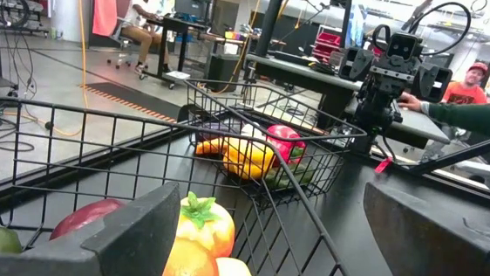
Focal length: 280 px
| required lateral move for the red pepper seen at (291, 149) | Right. |
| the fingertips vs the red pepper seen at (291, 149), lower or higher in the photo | Lower. |
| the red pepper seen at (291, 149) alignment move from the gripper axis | 0.061m to the right, 0.114m down. |
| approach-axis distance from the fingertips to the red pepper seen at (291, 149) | 0.344m. |
